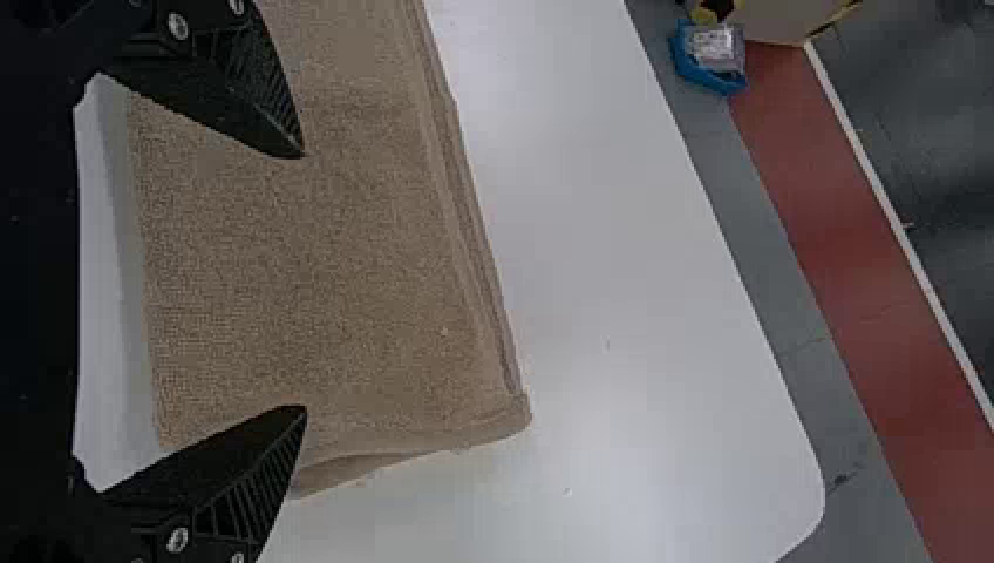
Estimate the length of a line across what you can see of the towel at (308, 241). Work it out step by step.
Actual size ≈ 16.9 cm
Edges: (145, 282), (475, 200)
Size in the image = sqrt((475 - 145)^2 + (282 - 200)^2) = 340 px
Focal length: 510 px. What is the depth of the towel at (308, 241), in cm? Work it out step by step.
Depth = focal length * actual size / size in the image = 510 * 16.9 / 340 = 25.4 cm
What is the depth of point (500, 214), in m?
0.323
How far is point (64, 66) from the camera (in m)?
0.099
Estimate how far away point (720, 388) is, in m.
0.359
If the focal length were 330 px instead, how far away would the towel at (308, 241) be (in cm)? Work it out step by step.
Depth = focal length * actual size / size in the image = 330 * 16.9 / 340 = 16.4 cm
